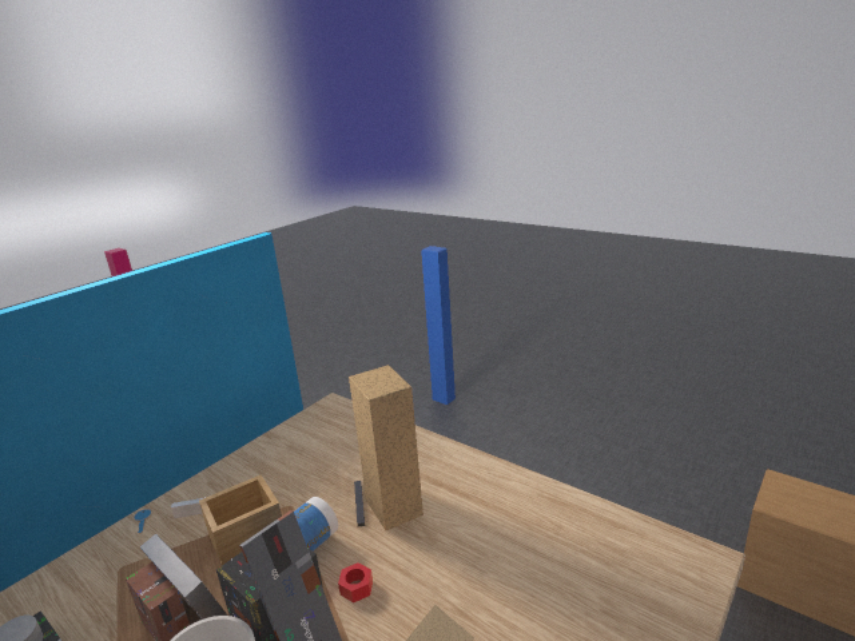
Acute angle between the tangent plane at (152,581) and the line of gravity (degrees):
90
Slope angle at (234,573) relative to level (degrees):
1
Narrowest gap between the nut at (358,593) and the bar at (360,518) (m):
0.086
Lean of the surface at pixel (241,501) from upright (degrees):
0
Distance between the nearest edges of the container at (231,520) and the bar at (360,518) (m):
0.102
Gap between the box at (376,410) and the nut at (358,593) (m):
0.079
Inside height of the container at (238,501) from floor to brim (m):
0.055
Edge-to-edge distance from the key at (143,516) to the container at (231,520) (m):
0.104
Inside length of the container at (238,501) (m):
0.075
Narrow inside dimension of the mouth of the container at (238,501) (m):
0.061
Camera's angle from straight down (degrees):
67
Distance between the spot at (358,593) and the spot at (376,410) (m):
0.224
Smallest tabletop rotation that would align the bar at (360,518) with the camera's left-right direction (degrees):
81
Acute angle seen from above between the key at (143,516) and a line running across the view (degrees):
80
